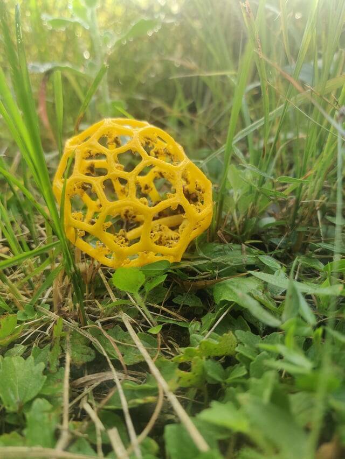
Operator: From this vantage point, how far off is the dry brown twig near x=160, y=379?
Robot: 249 millimetres
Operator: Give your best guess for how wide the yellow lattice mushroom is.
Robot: 83 millimetres
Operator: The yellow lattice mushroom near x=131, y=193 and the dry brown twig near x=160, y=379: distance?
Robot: 95 millimetres
